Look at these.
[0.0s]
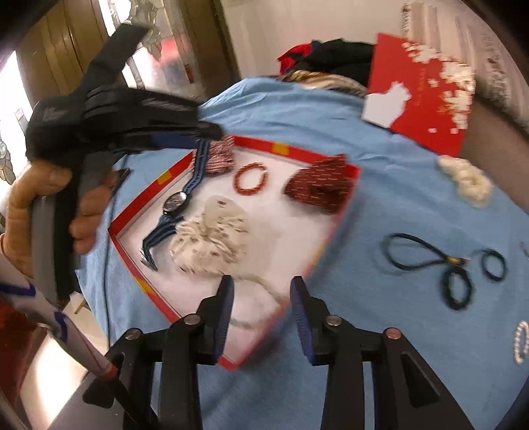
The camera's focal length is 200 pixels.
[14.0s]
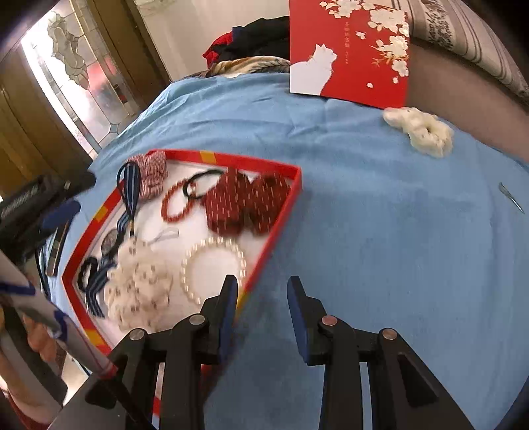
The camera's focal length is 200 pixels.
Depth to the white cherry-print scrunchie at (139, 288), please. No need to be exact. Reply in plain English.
I'd estimate 14 cm.
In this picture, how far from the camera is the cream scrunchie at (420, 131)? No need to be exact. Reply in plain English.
I'd estimate 20 cm.
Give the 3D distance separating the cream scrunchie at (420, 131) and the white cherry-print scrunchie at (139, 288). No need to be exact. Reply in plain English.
Close to 39 cm.
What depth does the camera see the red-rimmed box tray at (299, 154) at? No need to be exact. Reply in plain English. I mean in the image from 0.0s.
The red-rimmed box tray at (299, 154) sits about 27 cm away.
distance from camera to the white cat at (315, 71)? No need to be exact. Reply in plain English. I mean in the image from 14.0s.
Approximately 30 cm.
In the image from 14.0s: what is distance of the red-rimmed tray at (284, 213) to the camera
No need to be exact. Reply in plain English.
17 cm from the camera.
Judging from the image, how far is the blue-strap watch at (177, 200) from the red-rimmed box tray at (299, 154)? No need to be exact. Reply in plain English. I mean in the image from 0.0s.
Close to 18 cm.
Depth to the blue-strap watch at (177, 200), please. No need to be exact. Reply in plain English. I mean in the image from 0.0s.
Looks like 26 cm.
